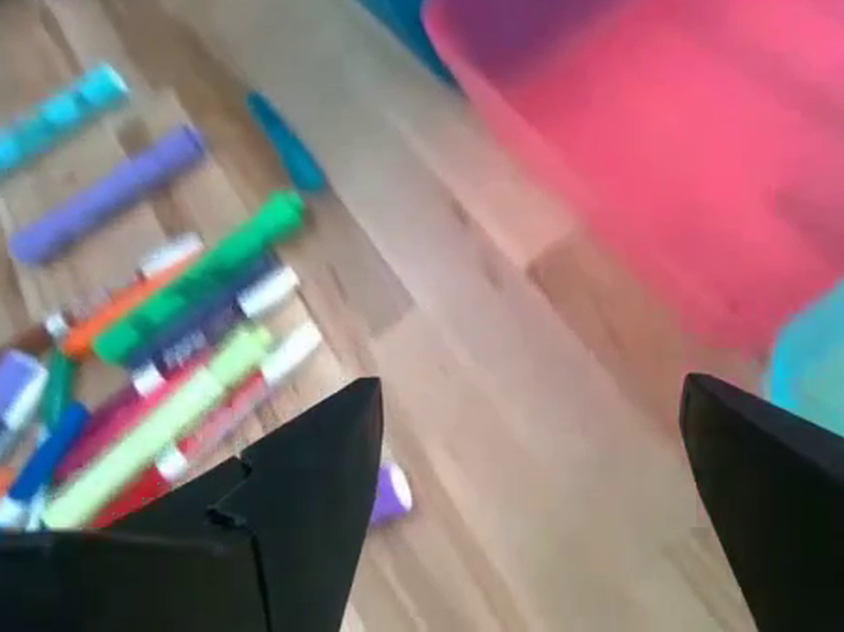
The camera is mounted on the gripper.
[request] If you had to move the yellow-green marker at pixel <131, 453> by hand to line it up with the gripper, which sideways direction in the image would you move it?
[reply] right
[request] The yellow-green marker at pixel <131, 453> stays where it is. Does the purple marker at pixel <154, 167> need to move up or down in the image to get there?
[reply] down
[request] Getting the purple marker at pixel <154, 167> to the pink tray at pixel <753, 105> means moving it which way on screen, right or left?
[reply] right
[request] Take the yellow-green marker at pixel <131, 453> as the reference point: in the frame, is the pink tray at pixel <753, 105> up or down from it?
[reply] up
